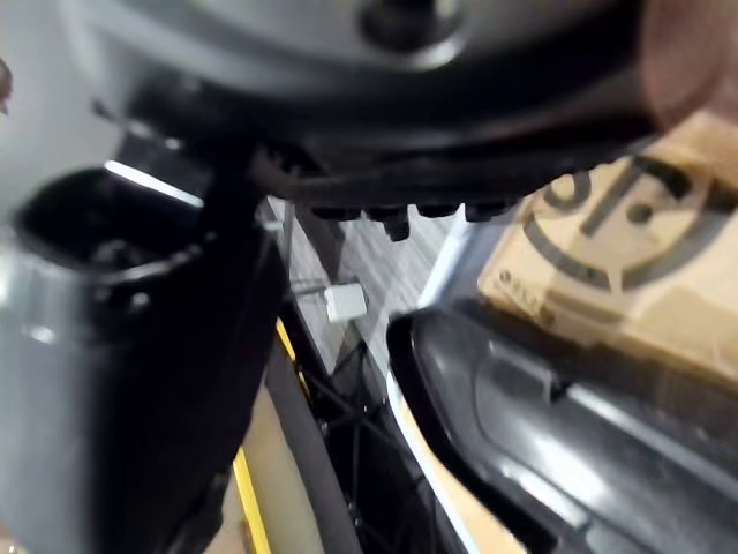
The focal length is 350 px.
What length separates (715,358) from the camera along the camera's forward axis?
0.126 m

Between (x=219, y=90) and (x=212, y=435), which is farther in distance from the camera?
(x=212, y=435)

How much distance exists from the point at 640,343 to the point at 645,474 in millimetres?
52

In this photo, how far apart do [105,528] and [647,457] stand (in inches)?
6.80

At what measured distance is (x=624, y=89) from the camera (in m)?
0.047

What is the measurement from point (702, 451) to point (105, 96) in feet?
0.629

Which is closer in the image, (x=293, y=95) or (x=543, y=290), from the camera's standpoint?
(x=293, y=95)

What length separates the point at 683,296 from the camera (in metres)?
0.132

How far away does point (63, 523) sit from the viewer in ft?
0.185

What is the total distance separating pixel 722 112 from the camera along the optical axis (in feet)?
0.380

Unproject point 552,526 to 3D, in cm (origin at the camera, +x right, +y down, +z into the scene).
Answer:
(9.0, 12.4, 17.7)

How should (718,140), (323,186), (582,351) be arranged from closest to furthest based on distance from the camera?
1. (323,186)
2. (718,140)
3. (582,351)

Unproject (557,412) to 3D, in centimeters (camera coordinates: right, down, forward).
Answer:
(8.6, 6.1, 16.5)

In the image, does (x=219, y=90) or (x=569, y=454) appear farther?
(x=569, y=454)

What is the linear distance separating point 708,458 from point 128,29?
0.191 meters

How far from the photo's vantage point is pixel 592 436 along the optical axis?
15.3 cm

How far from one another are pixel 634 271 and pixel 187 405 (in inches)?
6.51

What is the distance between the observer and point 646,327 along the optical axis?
5.64 inches

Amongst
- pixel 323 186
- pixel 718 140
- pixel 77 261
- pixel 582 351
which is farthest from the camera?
pixel 582 351

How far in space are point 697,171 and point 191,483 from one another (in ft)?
0.598

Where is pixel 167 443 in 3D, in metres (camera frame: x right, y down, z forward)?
(-0.040, 0.030, 0.066)

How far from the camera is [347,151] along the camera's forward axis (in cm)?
5.8

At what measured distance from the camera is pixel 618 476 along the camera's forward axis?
0.475 feet
